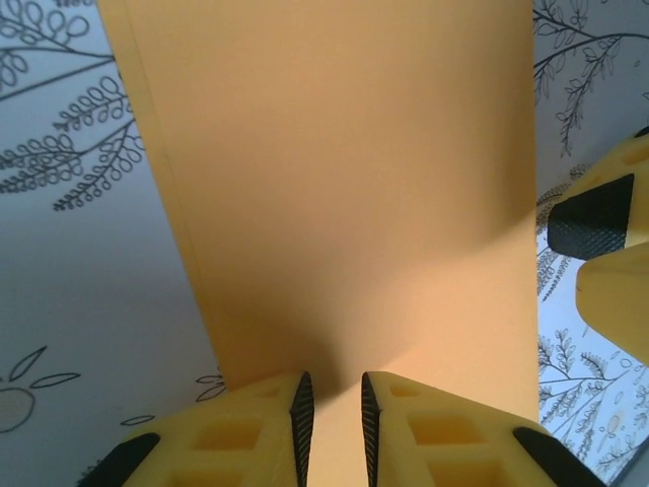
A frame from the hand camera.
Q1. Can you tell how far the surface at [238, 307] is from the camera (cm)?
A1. Around 8.2 cm

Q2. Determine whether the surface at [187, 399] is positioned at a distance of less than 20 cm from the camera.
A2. Yes

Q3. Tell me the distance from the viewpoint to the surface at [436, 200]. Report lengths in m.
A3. Around 0.103 m

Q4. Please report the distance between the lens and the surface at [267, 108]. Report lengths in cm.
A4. Around 7.7 cm

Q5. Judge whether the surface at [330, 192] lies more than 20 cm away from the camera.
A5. No

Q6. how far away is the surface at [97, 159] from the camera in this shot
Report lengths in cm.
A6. Around 6.5 cm

